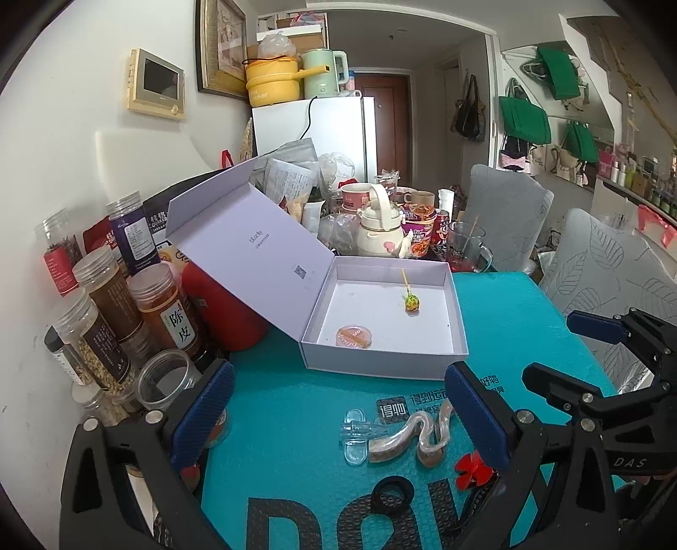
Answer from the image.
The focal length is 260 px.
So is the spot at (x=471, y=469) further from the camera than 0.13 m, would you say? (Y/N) Y
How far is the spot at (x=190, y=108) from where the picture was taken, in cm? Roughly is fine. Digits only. 52
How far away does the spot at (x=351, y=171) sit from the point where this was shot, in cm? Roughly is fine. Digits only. 80
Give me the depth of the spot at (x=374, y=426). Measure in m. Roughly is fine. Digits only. 0.27
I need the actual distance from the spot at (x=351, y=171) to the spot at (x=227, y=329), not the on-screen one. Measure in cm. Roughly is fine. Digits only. 66
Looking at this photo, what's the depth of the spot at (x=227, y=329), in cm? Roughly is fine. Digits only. 37
